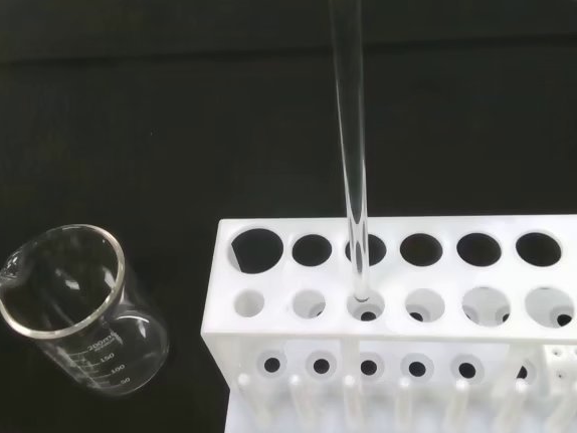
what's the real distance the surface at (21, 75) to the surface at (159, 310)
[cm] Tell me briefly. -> Approximately 31.8 cm.
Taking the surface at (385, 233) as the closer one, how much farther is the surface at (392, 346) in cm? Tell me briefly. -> Looks like 5.1 cm.
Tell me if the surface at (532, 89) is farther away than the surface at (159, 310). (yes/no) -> yes
